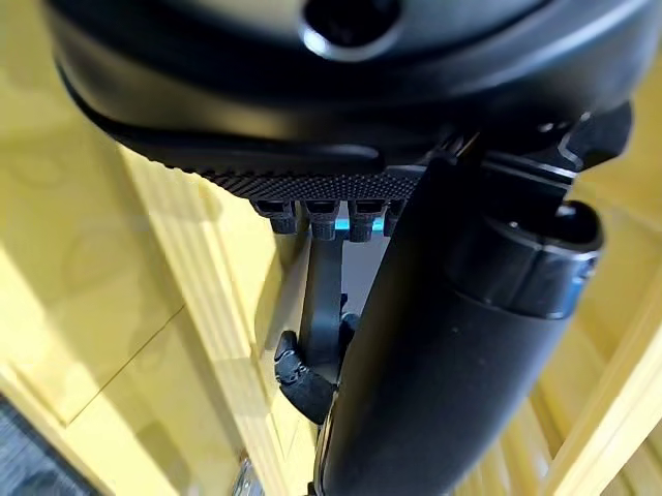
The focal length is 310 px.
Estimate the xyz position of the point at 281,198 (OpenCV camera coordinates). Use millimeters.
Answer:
(-19, -18, 92)

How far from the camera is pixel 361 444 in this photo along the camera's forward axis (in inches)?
3.64

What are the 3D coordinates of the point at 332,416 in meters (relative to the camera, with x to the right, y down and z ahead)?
(-0.005, 0.053, 0.106)

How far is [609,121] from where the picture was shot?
0.188ft

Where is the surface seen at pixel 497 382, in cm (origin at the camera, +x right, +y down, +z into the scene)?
(3.5, 2.9, 7.4)

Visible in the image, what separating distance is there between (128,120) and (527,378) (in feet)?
0.340

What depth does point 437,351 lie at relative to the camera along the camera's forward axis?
71mm

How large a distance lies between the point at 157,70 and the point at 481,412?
9.7 cm

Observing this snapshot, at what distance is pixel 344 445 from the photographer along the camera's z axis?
0.317 feet

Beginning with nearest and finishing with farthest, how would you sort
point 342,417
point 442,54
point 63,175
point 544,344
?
point 442,54 < point 544,344 < point 342,417 < point 63,175

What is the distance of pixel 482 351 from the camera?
7.0 centimetres

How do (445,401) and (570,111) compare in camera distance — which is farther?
(445,401)

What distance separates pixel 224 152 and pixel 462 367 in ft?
0.232

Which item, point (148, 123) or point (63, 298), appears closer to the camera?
point (148, 123)

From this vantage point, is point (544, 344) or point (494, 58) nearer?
point (494, 58)

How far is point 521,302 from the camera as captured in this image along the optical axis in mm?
64

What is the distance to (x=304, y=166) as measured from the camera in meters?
0.071

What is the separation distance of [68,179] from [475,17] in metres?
0.649

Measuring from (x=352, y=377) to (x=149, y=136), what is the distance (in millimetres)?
78

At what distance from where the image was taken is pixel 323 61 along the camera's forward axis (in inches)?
1.94

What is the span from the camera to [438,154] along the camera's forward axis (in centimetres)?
6.4

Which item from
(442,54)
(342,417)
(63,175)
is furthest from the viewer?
(63,175)

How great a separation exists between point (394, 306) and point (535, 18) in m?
0.056
